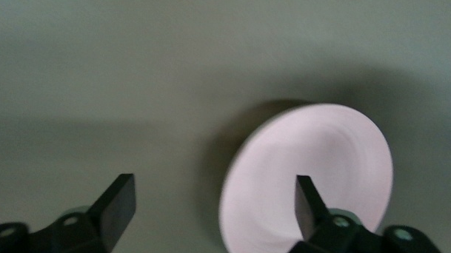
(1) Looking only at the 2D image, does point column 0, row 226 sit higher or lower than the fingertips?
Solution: lower
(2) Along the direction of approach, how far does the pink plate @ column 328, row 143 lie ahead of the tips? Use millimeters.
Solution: 141 mm
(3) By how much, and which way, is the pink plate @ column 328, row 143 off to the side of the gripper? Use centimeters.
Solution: 11.2 cm to the right
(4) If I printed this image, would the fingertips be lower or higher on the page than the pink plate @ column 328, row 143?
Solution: lower
